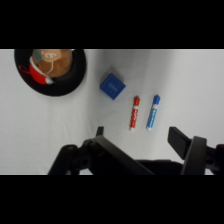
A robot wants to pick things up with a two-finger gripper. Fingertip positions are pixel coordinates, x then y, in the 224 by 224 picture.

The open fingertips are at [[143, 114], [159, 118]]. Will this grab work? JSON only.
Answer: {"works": true}

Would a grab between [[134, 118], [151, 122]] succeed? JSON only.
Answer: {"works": false, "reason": "finger_hits_object"}

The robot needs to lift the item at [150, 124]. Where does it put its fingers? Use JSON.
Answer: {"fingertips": [[147, 112], [157, 113]]}

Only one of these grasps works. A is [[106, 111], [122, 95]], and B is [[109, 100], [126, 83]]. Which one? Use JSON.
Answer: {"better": "B", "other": "slips"}

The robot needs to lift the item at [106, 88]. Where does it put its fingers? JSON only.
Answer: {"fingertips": [[102, 77], [121, 94]]}

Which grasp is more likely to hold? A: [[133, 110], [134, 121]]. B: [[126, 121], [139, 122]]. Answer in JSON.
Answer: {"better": "B", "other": "too_narrow"}

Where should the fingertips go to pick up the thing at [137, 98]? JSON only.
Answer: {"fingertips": [[128, 114], [140, 115]]}

